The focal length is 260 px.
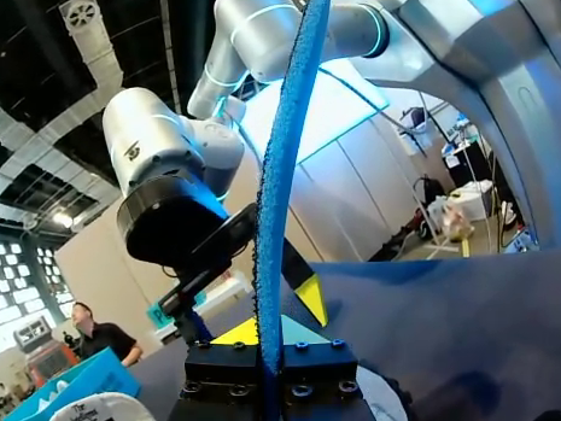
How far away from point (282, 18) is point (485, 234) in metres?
1.994

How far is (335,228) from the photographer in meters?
2.299

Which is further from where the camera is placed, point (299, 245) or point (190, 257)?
point (299, 245)

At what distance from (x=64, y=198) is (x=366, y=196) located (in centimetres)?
637.3

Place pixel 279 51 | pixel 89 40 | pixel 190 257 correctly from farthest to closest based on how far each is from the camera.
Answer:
1. pixel 89 40
2. pixel 279 51
3. pixel 190 257

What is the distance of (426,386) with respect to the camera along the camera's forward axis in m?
0.158

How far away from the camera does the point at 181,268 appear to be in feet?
0.682

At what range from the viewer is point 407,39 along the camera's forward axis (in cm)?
36.9

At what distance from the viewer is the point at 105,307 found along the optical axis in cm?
189.2

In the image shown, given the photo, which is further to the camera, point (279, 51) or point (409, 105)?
point (409, 105)

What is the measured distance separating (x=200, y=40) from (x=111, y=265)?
3586mm

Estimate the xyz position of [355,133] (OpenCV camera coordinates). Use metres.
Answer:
(0.770, -0.795, 2.465)

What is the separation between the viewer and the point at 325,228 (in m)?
2.268

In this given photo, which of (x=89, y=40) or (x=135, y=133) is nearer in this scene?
(x=135, y=133)

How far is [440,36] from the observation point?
28.6 cm

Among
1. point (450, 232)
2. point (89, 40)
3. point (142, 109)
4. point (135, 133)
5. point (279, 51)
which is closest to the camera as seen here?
point (135, 133)

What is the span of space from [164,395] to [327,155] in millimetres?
2275

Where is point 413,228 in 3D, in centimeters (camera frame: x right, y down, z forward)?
(137.6, 17.7, 238.8)

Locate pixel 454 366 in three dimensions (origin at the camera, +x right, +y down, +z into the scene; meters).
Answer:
(0.158, 0.137, 0.157)

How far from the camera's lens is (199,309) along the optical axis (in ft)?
5.000

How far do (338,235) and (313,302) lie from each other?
218.7 centimetres

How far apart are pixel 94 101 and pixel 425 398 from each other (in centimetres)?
530.7

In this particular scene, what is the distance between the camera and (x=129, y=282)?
200.3 centimetres
